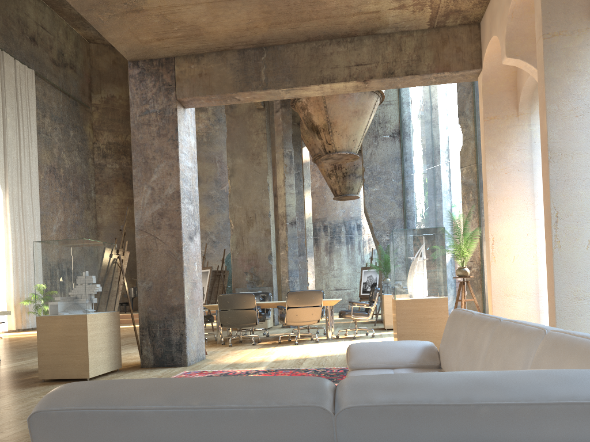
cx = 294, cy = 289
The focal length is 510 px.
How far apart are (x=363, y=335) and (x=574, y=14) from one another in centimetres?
638

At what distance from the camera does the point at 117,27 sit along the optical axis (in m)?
5.54

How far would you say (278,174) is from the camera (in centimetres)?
1241

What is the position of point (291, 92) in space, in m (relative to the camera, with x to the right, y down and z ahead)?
(-0.04, -2.42, 6.21)

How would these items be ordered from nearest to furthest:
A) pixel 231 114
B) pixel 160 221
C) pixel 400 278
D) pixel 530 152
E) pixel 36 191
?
pixel 530 152
pixel 160 221
pixel 231 114
pixel 36 191
pixel 400 278

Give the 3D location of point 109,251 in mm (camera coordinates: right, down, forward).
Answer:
(-19589, -3981, 53546)

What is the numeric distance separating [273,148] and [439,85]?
12.3 metres

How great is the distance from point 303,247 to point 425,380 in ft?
44.0

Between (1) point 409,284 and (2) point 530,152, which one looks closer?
(2) point 530,152

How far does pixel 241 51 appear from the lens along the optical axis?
616 centimetres

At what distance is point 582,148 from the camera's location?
389 cm

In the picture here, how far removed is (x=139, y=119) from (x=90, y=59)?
17667 mm

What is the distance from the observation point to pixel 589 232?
388 cm

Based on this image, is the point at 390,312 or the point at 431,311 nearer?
the point at 431,311

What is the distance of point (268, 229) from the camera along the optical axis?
13194 millimetres

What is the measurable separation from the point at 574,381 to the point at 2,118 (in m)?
18.1

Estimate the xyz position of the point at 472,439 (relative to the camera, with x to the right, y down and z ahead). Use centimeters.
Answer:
(27, 23, 76)

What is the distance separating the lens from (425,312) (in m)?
5.88

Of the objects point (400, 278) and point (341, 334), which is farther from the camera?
point (400, 278)

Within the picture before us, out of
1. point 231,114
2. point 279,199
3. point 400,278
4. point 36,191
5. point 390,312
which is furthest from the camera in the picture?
point 400,278

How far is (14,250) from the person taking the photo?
1569 cm

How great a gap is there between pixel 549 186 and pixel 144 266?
15.0ft

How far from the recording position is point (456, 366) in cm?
258
